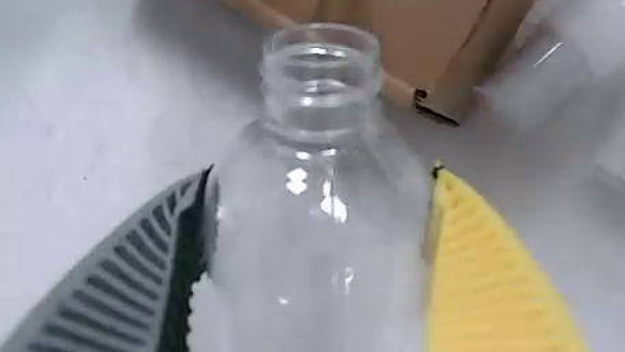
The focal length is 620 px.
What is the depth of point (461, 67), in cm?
17.5
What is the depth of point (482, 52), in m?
0.178
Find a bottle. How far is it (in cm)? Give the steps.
Position in the image: (319, 192)
Edge pixels: (212, 224), (424, 224)
Span in pixels = 424 − 212 = 212 px
True span ≈ 4.6 cm
Depth = focal length × true span ÷ span in pixels = 620 × 4.6 ÷ 212 = 13.5 cm
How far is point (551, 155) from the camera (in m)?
0.178
